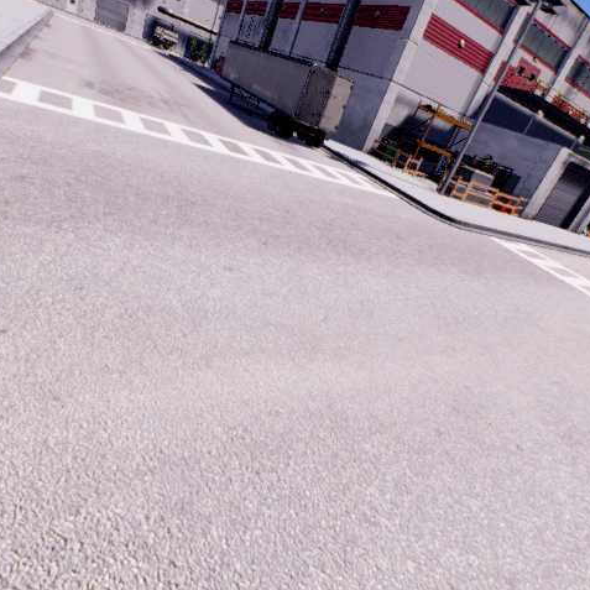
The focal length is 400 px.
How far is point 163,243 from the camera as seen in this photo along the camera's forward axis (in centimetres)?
603

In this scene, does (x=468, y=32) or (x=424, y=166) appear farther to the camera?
(x=424, y=166)

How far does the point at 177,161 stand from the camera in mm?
10043

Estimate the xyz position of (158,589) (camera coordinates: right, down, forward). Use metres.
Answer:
(-0.78, 1.68, 2.49)

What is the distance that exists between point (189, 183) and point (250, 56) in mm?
21296

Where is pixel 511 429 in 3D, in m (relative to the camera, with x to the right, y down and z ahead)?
(2.70, 1.65, 5.10)

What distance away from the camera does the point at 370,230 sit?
35.6 feet

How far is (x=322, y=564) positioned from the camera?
9.62 ft

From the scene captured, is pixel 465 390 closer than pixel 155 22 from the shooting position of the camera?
Yes

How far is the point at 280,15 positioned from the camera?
3806 centimetres

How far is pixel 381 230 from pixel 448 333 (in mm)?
5054

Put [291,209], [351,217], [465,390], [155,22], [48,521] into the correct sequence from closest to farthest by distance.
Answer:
[48,521] → [465,390] → [291,209] → [351,217] → [155,22]

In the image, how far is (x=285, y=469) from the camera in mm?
3460

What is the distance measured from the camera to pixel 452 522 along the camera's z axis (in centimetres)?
361

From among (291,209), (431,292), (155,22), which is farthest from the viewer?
(155,22)

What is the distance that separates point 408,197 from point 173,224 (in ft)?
43.3

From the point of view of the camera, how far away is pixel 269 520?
10.0ft

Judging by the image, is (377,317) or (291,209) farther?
(291,209)

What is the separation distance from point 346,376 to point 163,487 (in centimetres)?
245

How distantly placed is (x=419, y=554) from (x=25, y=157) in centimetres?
816

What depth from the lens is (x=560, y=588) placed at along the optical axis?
11.3ft

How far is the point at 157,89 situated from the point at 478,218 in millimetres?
17817

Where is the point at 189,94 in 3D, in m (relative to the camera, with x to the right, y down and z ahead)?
(-6.49, -12.44, 23.38)
